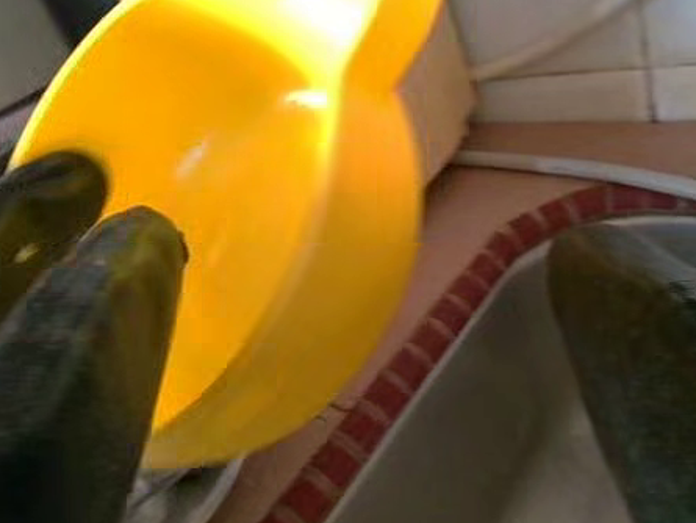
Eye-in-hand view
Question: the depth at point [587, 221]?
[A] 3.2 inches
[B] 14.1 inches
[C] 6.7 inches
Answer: [B] 14.1 inches

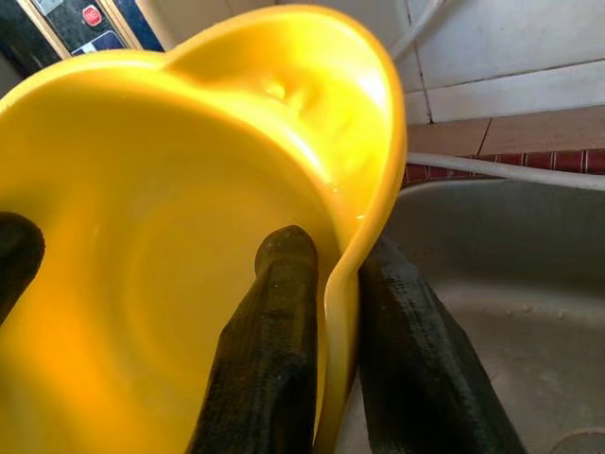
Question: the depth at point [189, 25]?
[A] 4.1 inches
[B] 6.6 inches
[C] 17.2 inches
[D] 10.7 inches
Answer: [D] 10.7 inches

